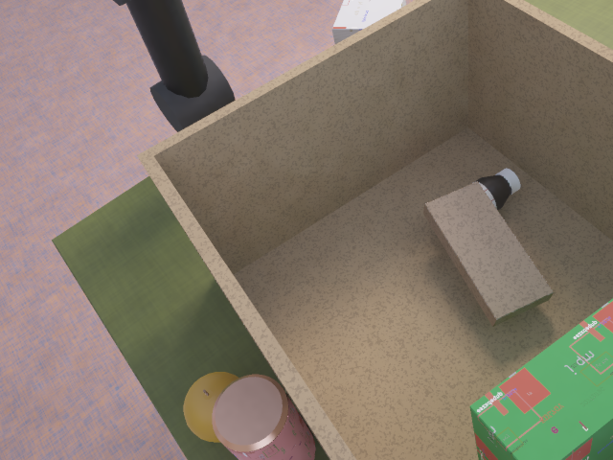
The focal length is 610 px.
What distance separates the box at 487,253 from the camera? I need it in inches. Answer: 24.5
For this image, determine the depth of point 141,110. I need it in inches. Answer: 78.8
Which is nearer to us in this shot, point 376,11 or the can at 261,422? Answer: can at 261,422
